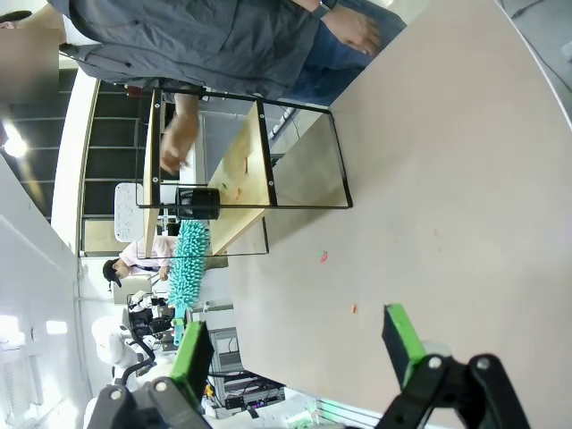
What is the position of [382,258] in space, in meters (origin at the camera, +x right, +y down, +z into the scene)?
(0.155, 0.061, 0.501)

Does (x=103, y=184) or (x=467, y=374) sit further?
(x=103, y=184)

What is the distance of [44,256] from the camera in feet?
11.30

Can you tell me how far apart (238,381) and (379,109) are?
8.687 ft

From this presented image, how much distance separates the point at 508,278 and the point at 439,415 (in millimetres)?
230

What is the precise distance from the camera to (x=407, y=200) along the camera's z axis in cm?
45.1

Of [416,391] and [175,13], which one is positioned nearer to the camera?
[416,391]

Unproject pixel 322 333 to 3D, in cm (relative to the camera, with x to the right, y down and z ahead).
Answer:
(7.7, 24.3, 66.1)

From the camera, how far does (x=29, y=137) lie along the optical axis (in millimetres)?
4134

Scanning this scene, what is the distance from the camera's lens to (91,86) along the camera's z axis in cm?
488.0

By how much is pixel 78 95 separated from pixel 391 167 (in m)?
6.24

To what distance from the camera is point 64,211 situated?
14.618 ft

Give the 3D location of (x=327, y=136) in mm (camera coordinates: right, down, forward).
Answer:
(83, -171, 631)

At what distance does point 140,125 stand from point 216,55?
5643 millimetres

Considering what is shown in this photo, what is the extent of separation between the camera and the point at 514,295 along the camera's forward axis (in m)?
0.29

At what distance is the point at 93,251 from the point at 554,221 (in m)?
6.19

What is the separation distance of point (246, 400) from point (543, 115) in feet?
8.72

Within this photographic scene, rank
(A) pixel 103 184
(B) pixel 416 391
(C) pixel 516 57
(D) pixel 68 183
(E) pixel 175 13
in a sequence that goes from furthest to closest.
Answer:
(A) pixel 103 184
(D) pixel 68 183
(E) pixel 175 13
(C) pixel 516 57
(B) pixel 416 391

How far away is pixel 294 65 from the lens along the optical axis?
681 millimetres

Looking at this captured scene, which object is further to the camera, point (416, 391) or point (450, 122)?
point (450, 122)

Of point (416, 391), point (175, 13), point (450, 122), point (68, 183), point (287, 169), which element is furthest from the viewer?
point (68, 183)

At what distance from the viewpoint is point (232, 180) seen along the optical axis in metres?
0.66

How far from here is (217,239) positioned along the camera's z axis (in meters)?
0.79
